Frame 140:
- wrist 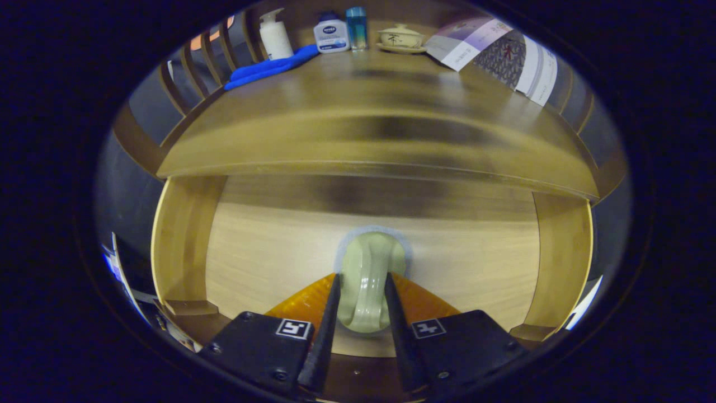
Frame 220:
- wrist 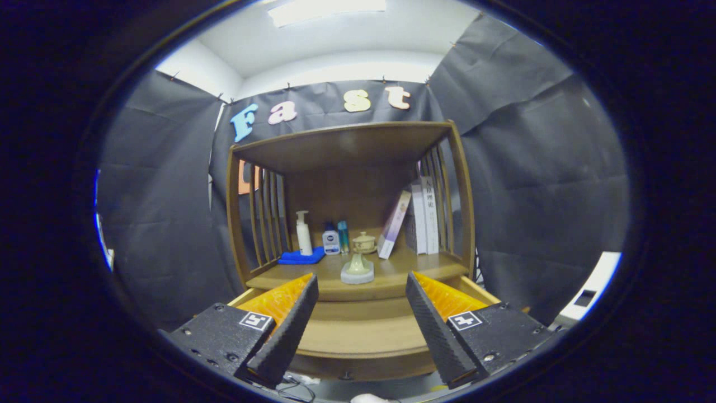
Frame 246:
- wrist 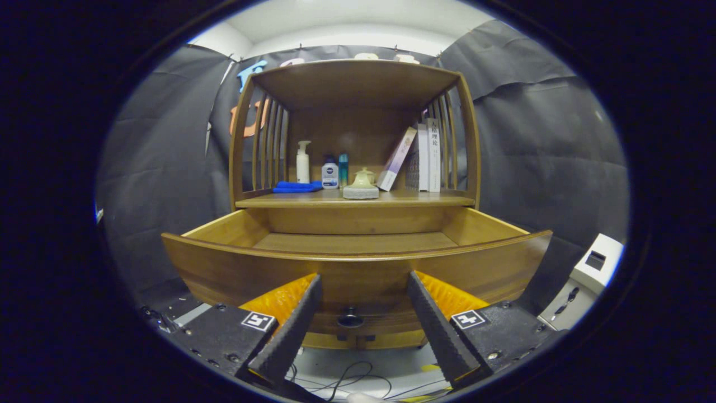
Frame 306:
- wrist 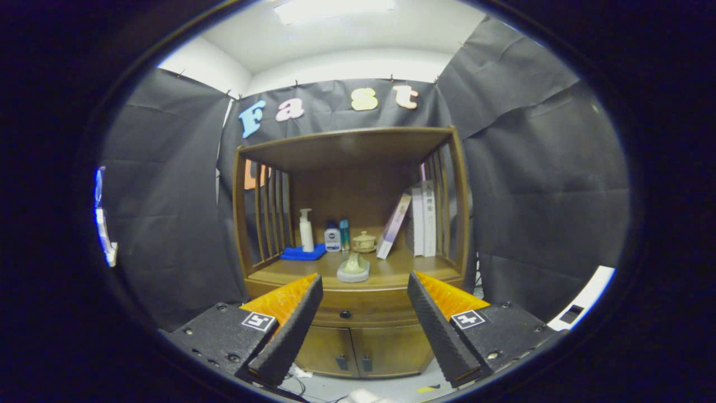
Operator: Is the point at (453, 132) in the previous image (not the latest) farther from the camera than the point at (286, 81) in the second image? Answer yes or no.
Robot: No
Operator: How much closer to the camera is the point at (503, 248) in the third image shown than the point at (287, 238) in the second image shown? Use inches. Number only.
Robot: 21.5
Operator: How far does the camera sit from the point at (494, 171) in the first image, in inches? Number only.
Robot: 3.7
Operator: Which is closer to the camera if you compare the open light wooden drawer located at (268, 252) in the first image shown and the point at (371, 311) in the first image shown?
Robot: point at (371, 311) in the first image shown
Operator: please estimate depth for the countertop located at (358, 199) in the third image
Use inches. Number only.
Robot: 14.7
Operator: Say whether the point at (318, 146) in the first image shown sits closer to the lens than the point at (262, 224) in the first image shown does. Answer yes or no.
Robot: Yes
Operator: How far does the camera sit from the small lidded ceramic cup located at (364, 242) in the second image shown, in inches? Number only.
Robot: 25.0
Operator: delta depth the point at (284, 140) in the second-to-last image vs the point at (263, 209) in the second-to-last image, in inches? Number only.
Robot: 8.7
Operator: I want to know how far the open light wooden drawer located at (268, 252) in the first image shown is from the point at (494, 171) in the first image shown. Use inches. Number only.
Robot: 9.1
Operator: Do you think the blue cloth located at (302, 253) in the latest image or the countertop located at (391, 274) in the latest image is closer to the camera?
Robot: countertop
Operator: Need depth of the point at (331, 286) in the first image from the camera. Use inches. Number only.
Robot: 4.5
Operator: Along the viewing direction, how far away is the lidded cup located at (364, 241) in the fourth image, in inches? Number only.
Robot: 25.8
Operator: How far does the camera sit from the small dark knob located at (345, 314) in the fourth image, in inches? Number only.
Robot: 14.3
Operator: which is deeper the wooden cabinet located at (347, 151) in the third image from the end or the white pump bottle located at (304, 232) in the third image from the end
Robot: white pump bottle
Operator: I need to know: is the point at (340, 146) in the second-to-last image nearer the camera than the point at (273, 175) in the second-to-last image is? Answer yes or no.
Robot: No
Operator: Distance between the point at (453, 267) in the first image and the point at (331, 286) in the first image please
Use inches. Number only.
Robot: 5.2
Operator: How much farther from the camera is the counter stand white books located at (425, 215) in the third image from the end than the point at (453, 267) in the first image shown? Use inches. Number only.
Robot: 14.7
